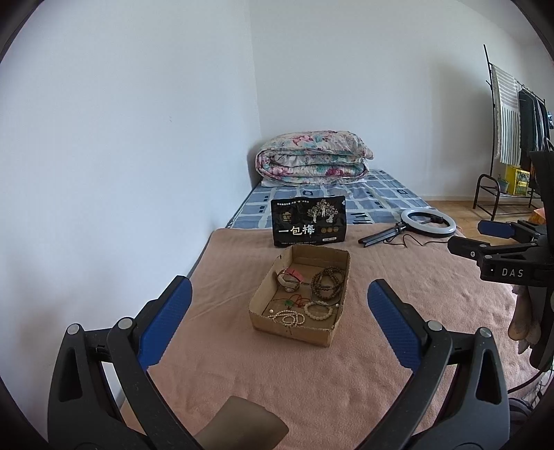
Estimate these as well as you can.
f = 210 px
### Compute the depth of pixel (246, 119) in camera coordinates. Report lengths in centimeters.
The camera is 122.4cm from pixel (246, 119).

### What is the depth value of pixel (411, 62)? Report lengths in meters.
That's 1.227m.

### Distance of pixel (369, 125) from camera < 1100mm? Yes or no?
no

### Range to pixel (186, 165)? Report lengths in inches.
I'd say 23.4in.

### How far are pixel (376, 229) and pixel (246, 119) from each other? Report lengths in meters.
It's about 0.999m.

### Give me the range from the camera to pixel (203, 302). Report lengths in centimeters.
46.7cm.

